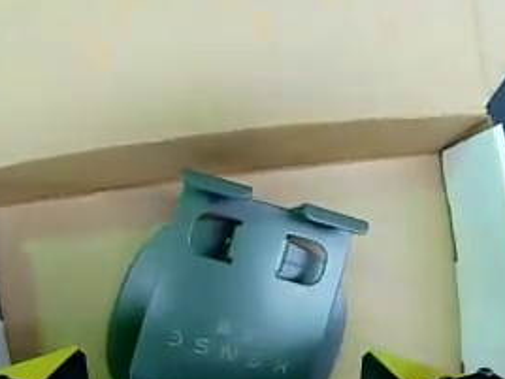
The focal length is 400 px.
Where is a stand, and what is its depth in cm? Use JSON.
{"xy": [230, 330], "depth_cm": 11.8}
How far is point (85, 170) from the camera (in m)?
0.118
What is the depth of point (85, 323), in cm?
13.8
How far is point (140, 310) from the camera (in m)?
0.135
